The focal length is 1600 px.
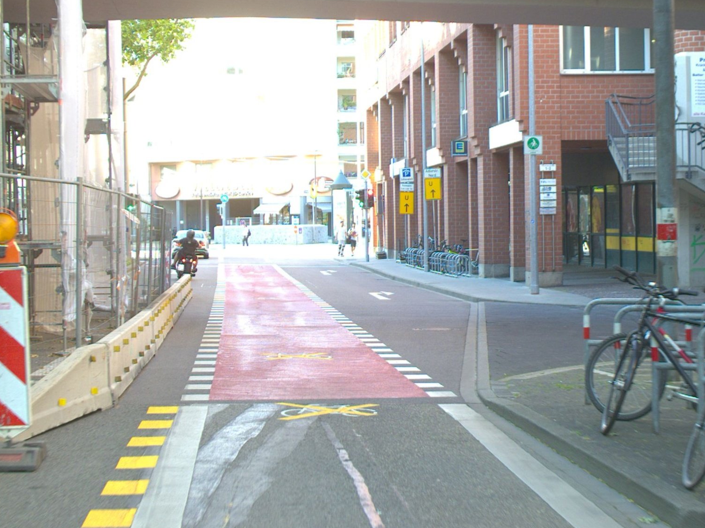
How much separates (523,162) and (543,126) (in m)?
4.21

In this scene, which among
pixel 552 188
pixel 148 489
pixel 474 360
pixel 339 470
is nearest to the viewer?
pixel 148 489

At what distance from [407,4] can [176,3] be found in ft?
11.5

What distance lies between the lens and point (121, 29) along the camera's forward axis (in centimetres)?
2753

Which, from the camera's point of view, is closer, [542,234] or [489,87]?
[542,234]

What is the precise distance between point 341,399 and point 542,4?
11091 millimetres

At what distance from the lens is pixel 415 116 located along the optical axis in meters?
71.3

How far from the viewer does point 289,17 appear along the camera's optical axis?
25.6m

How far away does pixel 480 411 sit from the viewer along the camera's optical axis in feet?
45.7

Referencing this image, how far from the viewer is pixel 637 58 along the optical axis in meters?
39.8

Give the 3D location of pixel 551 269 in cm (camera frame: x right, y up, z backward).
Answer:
(449, -11, -3602)

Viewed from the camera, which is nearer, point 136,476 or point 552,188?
point 136,476

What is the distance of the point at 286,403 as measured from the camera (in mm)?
14635

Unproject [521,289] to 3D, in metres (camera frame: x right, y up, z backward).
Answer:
(4.28, -0.65, -40.42)

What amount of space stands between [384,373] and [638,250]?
100 ft

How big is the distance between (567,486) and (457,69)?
4522 centimetres

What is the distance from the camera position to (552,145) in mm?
35716

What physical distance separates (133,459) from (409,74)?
57.8m

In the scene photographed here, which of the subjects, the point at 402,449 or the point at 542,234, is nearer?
the point at 402,449

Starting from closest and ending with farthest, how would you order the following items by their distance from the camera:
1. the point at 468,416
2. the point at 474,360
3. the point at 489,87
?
the point at 468,416 → the point at 474,360 → the point at 489,87

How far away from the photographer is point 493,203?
156 ft

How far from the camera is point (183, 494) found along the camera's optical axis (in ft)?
31.0

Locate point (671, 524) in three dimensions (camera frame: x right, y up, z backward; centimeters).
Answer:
(169, -137, -846)
